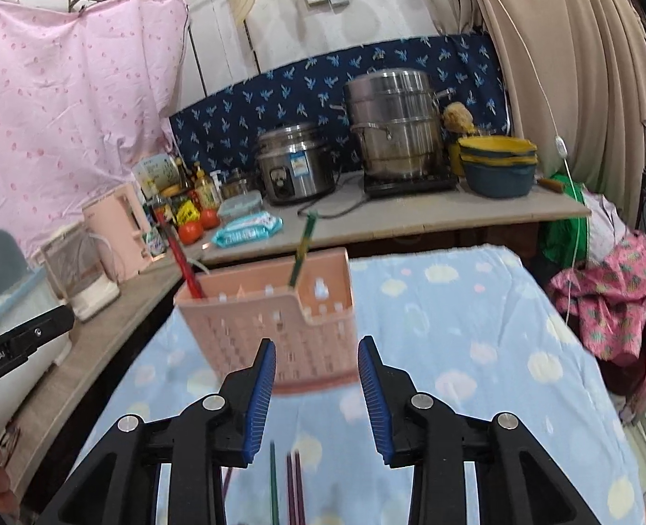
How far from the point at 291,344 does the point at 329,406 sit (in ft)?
0.281

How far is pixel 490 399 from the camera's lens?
0.817 ft

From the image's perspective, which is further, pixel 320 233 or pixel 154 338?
pixel 320 233

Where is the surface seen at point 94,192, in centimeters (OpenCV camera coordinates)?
(-76.9, -24.6, 74.4)

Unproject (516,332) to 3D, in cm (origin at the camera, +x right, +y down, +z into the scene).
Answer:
(25.8, 8.9, 32.0)

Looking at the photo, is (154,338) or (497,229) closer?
(154,338)

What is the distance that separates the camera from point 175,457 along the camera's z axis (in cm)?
5.1

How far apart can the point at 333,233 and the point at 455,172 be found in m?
0.538

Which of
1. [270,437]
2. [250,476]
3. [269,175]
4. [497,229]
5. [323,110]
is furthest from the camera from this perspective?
[323,110]

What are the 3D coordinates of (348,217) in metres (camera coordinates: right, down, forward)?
(0.067, -0.118, 0.754)

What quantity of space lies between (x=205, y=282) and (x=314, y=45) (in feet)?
3.851

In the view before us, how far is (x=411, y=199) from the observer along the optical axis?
781 mm

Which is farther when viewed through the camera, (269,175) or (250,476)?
(269,175)

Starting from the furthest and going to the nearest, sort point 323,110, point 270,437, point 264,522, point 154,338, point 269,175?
1. point 323,110
2. point 269,175
3. point 154,338
4. point 270,437
5. point 264,522

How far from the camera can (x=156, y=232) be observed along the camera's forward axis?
2.780ft

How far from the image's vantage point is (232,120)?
111.5cm

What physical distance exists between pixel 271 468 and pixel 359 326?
22.9 centimetres

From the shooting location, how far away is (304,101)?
40.71 inches

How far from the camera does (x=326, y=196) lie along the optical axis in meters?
0.972

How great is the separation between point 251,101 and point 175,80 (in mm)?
446

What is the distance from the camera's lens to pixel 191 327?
0.290 metres

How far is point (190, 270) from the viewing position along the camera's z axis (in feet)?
1.037

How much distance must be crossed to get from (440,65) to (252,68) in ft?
2.625
